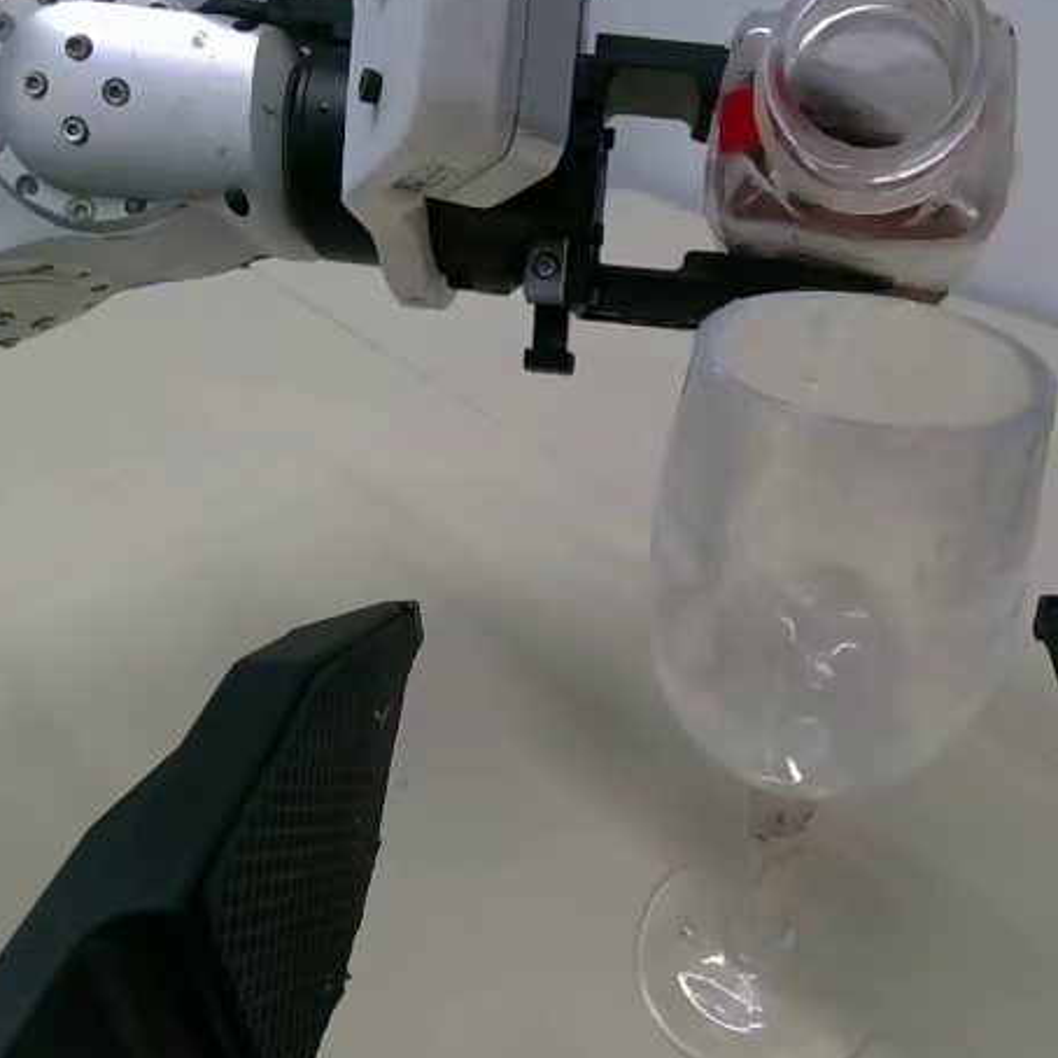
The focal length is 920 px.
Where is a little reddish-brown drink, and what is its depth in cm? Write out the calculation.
Location: (826, 203)
Opposite edges: (712, 132), (1012, 140)
Size in pixels = √((1012 − 712)² + (140 − 132)²) = 300 px
Physical size ≈ 5.3 cm
Distance from the camera = focal length × physical size ÷ size in pixels = 920 × 5.3 ÷ 300 = 16.3 cm
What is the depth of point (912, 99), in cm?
15.3
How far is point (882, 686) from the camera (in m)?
0.151
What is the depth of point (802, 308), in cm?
14.5
